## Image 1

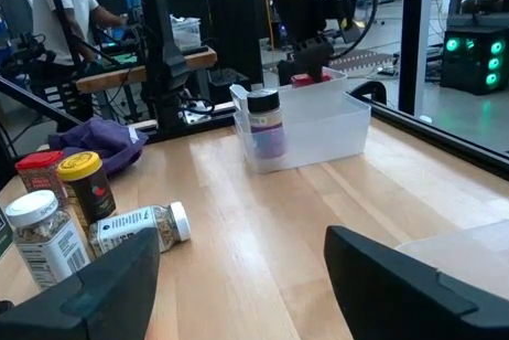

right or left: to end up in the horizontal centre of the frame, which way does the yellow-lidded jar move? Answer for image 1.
Right.
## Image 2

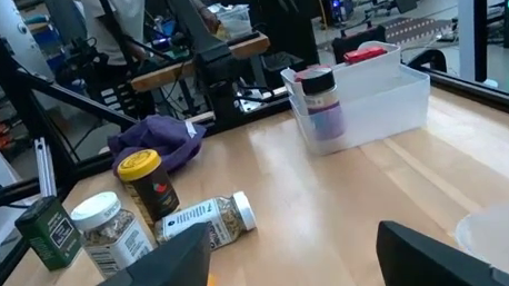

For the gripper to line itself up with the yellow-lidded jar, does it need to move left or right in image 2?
Left.
